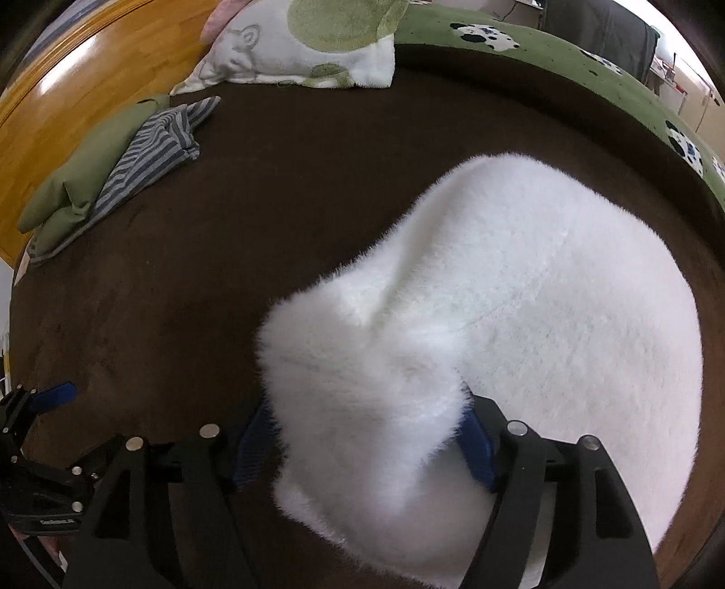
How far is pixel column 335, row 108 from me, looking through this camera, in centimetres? Approximately 29.2 centimetres.
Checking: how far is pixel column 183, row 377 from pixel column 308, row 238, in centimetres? Approximately 12.0 centimetres.
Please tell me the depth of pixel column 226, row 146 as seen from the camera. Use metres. Approximately 0.266 metres.
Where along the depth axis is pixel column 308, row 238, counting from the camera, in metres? Approximately 0.181 metres.
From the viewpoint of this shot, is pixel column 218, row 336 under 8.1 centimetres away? No.
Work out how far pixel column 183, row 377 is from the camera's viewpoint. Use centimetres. Approximately 13.5 centimetres.
